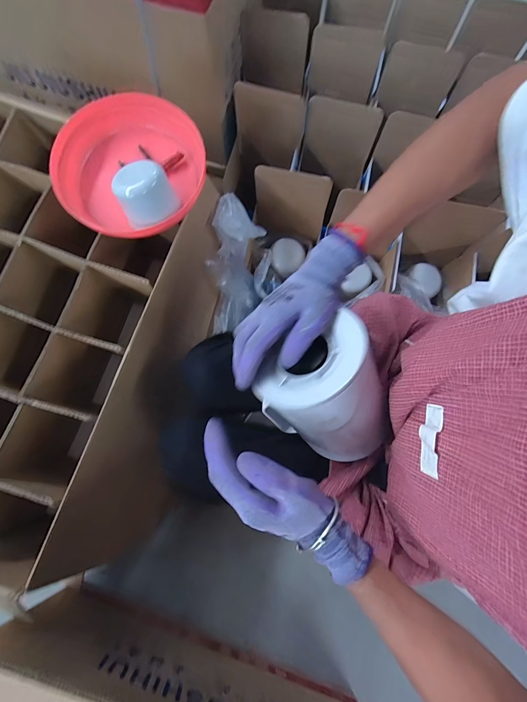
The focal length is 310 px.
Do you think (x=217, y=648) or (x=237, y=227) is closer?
(x=237, y=227)

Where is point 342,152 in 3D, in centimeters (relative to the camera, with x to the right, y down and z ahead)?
(16.4, -41.4, 64.8)

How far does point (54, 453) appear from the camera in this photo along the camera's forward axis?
586 mm

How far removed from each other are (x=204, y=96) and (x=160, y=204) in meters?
0.389

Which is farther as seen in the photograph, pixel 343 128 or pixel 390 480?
pixel 343 128

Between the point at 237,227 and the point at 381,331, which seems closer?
the point at 381,331

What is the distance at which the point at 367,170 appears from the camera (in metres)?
0.660

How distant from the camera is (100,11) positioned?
0.554 m

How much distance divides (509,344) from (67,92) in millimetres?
1048

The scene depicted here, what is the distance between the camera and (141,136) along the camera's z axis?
52.8 centimetres

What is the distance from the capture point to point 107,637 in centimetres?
60.2

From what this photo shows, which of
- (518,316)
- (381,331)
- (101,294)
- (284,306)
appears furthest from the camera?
(101,294)

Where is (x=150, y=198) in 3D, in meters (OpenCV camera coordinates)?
(-0.167, -0.226, 0.457)

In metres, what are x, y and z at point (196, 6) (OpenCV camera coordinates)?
(-0.109, -0.560, 0.505)

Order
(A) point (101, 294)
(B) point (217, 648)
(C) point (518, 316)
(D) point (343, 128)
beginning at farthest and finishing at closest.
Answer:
(B) point (217, 648) > (D) point (343, 128) > (A) point (101, 294) > (C) point (518, 316)

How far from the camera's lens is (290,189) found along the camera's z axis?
0.557m

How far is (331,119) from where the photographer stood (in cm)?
58.4

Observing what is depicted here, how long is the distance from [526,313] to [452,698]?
293 mm

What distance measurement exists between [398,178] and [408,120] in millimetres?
352

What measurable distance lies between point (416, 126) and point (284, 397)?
0.562m

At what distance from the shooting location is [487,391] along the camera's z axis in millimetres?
218

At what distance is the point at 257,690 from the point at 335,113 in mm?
1103

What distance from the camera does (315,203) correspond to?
1.880 feet
